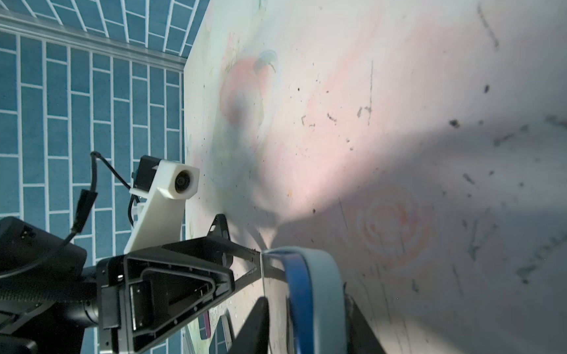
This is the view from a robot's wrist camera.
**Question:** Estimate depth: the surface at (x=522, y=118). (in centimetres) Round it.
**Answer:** 6cm, roughly.

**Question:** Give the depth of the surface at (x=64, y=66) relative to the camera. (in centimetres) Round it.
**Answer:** It's 60cm away.

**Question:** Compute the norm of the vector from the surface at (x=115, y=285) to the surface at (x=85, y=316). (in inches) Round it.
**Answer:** Roughly 3in in a straight line.

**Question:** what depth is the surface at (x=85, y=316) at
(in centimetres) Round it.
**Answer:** Close to 19cm.

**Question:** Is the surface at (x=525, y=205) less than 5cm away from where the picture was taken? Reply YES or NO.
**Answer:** NO

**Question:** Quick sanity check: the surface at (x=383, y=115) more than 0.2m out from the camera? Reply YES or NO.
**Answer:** NO

